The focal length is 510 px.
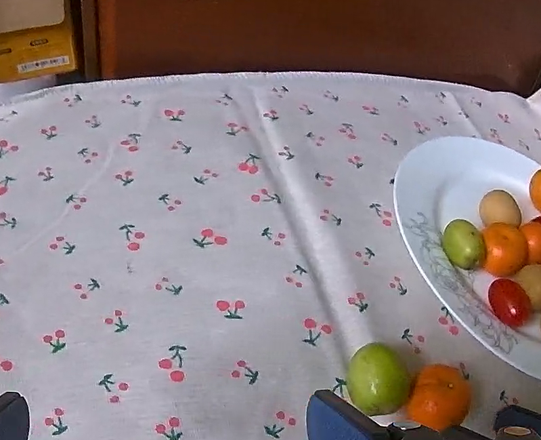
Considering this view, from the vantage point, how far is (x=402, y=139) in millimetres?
376

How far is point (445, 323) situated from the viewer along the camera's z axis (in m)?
0.267

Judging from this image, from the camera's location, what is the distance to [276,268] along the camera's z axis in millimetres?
270

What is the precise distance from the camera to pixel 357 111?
1.272ft

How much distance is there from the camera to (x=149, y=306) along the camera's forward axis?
0.782 ft

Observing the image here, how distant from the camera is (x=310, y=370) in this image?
233 millimetres

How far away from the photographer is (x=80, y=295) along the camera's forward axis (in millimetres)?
234

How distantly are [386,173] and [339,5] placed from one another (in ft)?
0.455

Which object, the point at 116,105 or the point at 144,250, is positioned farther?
the point at 116,105

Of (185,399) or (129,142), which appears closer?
(185,399)

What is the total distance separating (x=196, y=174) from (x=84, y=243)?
8.4cm

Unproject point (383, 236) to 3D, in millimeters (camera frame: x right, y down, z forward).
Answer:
(69, 9, 302)

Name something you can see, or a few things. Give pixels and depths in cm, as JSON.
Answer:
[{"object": "open cardboard box", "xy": [6, 6], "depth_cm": 39.9}, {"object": "white plate", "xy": [447, 186], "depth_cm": 34.1}, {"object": "loose orange", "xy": [438, 396], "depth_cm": 21.1}, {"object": "loose green fruit", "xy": [378, 378], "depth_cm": 20.9}]

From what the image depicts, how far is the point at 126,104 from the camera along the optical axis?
1.116 ft

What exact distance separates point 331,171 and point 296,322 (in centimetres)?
11.9

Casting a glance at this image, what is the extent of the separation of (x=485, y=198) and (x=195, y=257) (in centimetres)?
19.5

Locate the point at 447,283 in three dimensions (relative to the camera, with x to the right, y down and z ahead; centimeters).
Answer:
(10.0, 3.3, 27.1)

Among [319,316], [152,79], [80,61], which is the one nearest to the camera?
[319,316]
